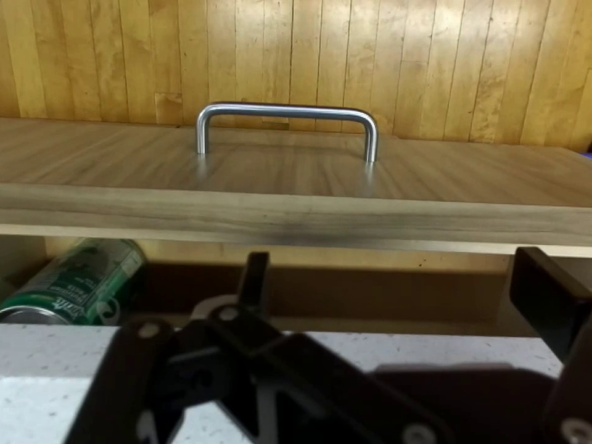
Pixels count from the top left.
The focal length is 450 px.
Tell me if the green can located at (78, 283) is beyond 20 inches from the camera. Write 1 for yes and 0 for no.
0
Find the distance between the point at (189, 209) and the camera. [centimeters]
roughly 20.5 centimeters
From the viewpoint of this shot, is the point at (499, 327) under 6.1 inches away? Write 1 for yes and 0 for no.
0
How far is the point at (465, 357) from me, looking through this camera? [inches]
roughly 8.0 inches
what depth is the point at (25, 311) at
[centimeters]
roughly 22.7 centimeters
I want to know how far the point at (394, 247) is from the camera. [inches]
roughly 8.4 inches
